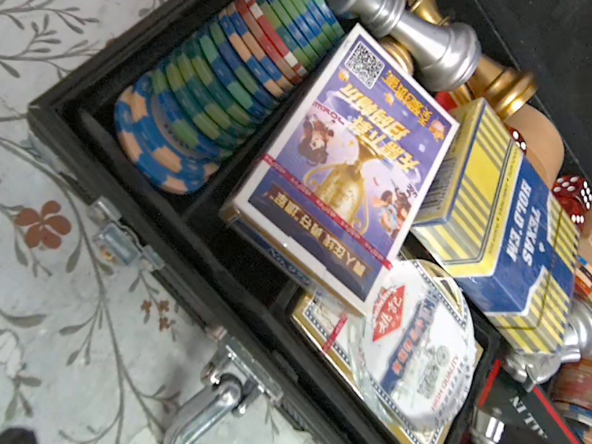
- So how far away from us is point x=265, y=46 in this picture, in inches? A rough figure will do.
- Around 7 in.
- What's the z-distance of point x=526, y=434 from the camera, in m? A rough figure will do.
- Around 0.09 m.
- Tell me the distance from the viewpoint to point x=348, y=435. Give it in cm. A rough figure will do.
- Around 17 cm.
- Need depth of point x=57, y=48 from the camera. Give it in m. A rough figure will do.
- Around 0.16 m.
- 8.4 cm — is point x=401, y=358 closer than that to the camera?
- Nope.
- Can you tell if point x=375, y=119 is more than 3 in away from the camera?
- Yep.
